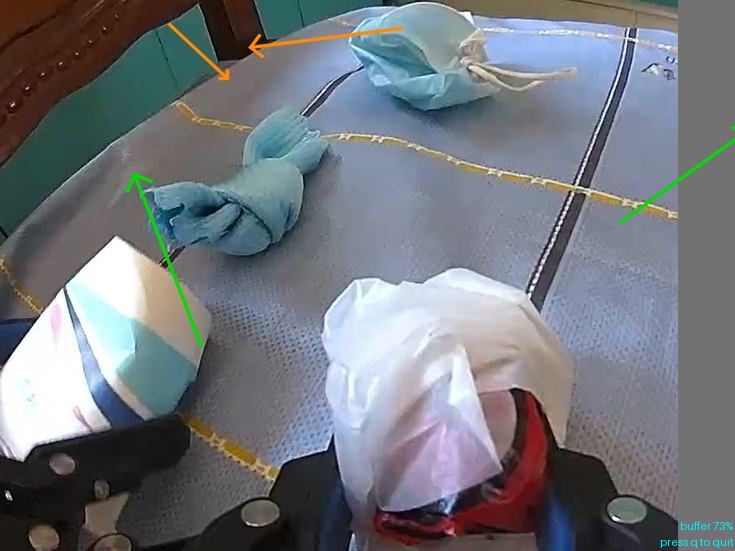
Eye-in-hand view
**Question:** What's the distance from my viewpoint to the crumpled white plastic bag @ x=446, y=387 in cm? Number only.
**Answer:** 9.0

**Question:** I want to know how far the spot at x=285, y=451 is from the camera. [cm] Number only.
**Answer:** 15.7

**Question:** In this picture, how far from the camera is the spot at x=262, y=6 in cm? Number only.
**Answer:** 89.5

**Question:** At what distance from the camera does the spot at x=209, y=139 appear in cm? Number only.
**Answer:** 29.8

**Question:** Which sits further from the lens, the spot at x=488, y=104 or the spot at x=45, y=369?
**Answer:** spot at x=488, y=104

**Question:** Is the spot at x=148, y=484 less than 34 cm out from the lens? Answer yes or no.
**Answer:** Yes

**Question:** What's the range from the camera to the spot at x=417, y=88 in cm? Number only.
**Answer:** 24.3

